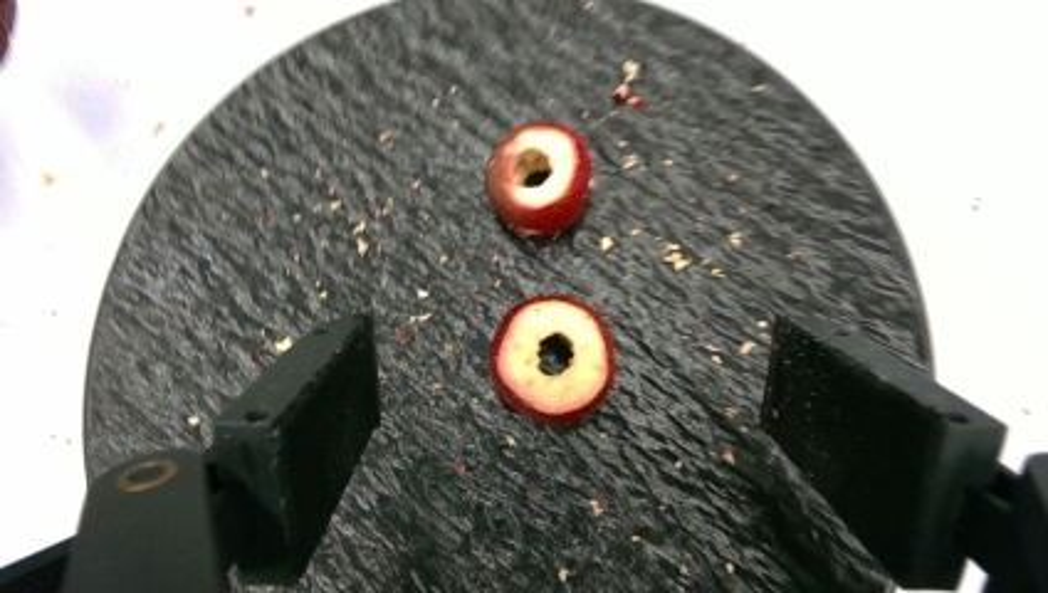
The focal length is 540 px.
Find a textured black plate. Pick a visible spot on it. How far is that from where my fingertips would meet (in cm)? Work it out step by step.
Where the fingertips would meet: pixel (565, 327), depth ≈ 11.2 cm
Textured black plate: pixel (369, 119), depth ≈ 16.1 cm
Ahead = object depth − fingertip depth = 16.1 − 11.2 = 4.9 cm
Right of the fingertips ≈ -5.5 cm
Down from the fingertips ≈ -5.9 cm
Straight-line distance = √(ahead² + right² + down²) = √(4.9² + (-5.5)² + (-5.9)²) = 9.4 cm
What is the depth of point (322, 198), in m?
0.16
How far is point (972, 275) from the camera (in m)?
0.15
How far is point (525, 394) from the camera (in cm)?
12.4
